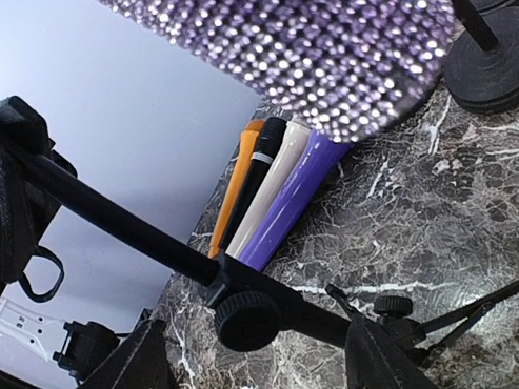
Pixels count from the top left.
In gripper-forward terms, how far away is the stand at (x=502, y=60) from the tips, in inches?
Roughly 6.9 inches.
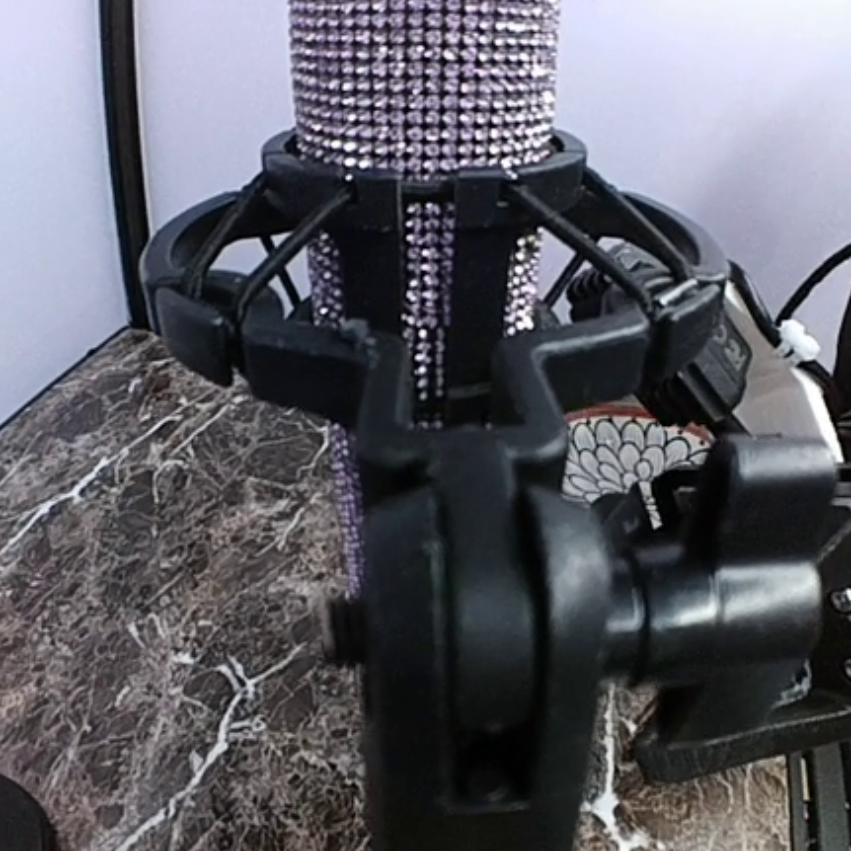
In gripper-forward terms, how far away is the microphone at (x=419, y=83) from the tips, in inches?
Roughly 1.3 inches.
